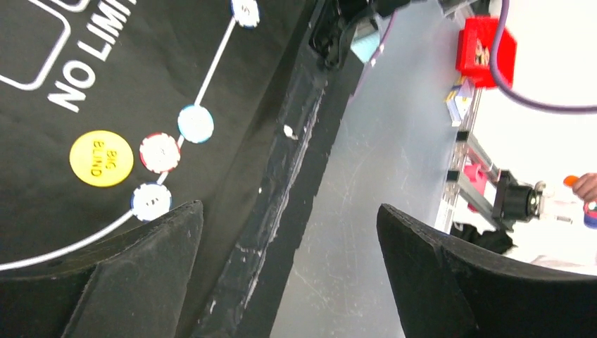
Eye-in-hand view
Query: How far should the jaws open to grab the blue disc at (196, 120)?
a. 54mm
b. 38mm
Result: b
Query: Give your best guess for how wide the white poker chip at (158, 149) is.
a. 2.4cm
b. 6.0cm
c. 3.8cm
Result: c
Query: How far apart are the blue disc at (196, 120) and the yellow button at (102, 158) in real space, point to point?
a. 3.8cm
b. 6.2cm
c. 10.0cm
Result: c
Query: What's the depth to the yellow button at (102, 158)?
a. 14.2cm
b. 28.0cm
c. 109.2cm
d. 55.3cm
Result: b
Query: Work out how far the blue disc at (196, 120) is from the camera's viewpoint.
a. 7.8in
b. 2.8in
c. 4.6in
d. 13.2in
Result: d
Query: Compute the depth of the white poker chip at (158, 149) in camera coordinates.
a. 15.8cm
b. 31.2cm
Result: b
